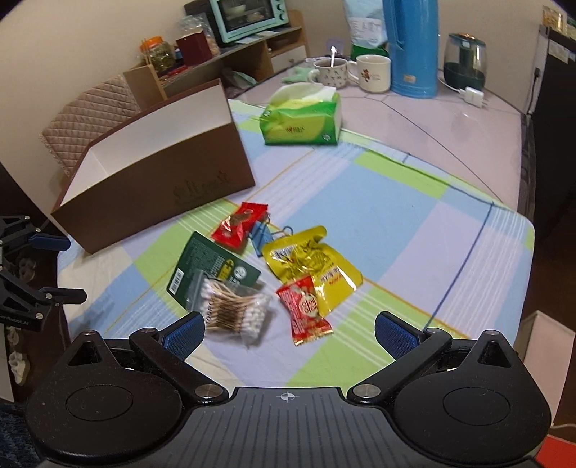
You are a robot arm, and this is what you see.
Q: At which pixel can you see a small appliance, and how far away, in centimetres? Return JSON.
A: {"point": [464, 63], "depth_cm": 45}
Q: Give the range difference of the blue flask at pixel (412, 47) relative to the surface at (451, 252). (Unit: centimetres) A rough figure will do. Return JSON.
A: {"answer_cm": 13}
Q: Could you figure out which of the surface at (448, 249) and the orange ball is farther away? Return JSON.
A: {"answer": null}
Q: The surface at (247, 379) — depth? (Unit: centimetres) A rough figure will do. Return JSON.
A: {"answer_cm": 25}
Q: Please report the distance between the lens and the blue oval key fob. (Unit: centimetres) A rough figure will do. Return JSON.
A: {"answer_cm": null}
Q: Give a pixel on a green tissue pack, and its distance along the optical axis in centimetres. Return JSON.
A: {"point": [302, 121], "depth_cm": 41}
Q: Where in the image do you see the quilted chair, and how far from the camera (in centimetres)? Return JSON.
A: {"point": [90, 115], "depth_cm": 76}
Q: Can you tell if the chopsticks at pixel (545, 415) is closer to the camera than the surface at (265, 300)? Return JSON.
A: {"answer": null}
